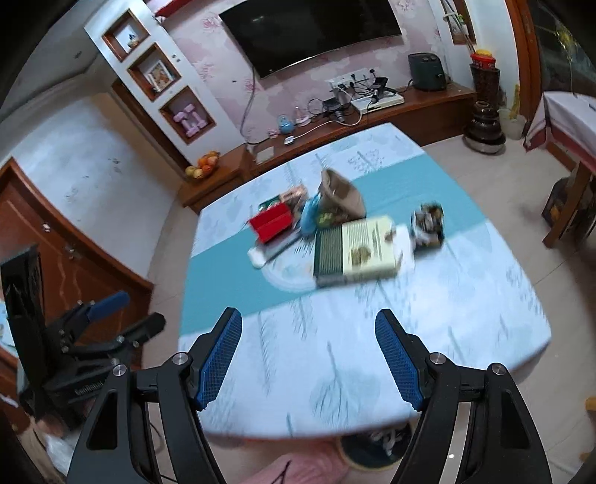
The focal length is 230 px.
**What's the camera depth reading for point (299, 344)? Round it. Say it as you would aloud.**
thirty-five centimetres

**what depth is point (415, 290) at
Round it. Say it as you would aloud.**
thirty-two centimetres

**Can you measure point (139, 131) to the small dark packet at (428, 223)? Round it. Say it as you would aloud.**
three hundred seventy-seven centimetres

